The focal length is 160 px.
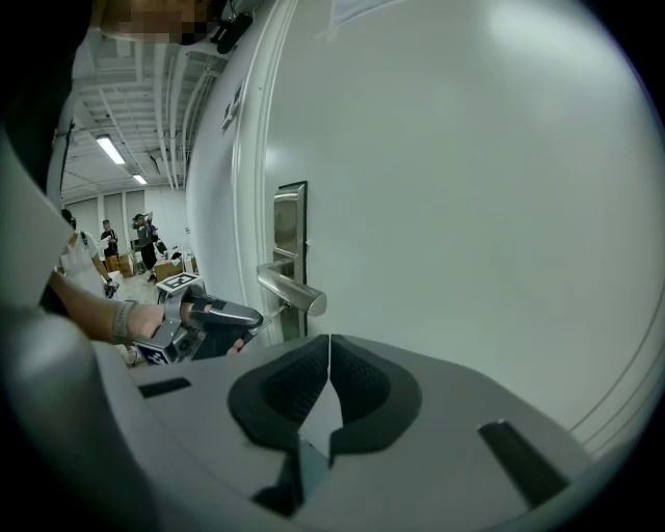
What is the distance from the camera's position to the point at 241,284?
1.212 feet

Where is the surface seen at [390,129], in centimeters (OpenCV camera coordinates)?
(5.8, -12.8, 12.3)

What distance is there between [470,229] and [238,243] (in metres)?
0.41

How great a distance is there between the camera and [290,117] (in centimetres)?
20.7

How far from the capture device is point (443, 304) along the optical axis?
0.404ft

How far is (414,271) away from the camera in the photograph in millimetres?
137

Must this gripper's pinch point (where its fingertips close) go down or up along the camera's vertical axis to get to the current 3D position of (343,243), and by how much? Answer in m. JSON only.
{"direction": "up", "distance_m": 0.072}

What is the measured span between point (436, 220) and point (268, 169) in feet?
0.94

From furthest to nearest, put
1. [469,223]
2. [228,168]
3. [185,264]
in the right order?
[185,264]
[228,168]
[469,223]

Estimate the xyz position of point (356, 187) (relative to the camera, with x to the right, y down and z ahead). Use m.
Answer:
(0.028, -0.078, 0.159)

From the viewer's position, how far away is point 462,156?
0.09 m

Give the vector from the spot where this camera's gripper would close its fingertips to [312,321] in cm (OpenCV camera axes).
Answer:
(-2.4, 4.9, 13.9)

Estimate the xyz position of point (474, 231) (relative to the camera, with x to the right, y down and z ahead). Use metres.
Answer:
(0.114, -0.022, 0.098)

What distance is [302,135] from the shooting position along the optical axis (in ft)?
0.64

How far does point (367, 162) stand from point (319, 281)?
0.16 meters

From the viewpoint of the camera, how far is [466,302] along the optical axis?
0.11 meters

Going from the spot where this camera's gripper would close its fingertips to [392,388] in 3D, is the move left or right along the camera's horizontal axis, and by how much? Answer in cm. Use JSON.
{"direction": "right", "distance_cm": 3.1}

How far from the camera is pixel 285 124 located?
21.7 centimetres

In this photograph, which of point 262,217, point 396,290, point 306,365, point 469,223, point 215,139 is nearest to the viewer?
point 306,365

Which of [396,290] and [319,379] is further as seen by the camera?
[396,290]

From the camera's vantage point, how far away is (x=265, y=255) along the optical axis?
302 millimetres

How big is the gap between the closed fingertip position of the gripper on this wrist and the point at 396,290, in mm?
89

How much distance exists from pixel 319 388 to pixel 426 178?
0.18m

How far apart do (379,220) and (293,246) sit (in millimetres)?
126

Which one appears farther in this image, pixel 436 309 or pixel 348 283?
pixel 348 283

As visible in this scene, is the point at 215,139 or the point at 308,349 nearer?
the point at 308,349

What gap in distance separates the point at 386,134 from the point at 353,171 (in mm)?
51
